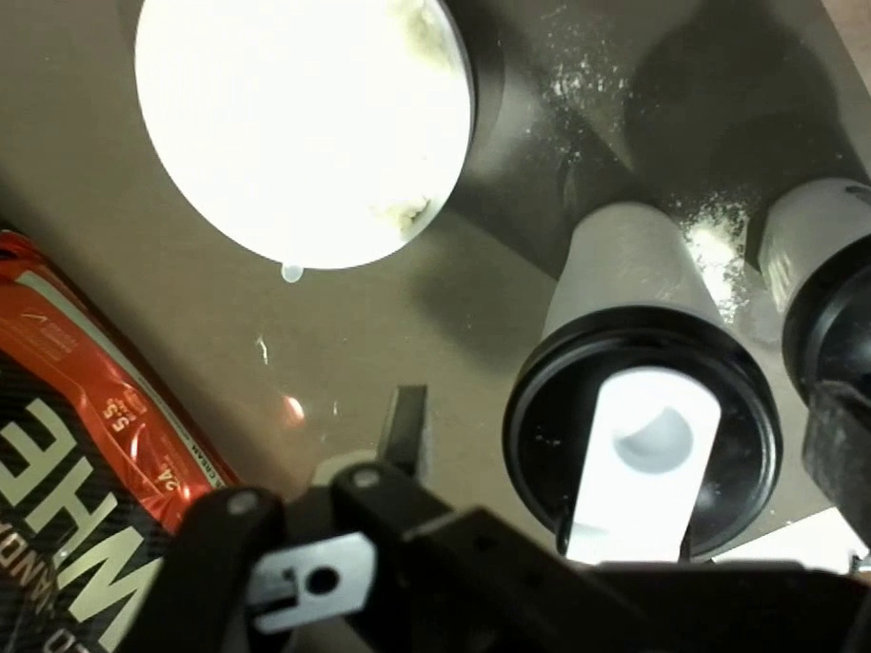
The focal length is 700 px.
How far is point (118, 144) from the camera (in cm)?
42.5
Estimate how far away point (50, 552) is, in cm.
38.0
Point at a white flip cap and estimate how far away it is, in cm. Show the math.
Pixel: (654, 429)
Endpoints: (586, 456), (701, 482)
Apparent span = √((701 - 586)² + (482 - 456)²) = 118 px
True span ≈ 3.5 cm
Distance = focal length × true span / apparent span = 700 × 3.5 / 118 = 20.8 cm
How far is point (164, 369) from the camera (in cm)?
49.9
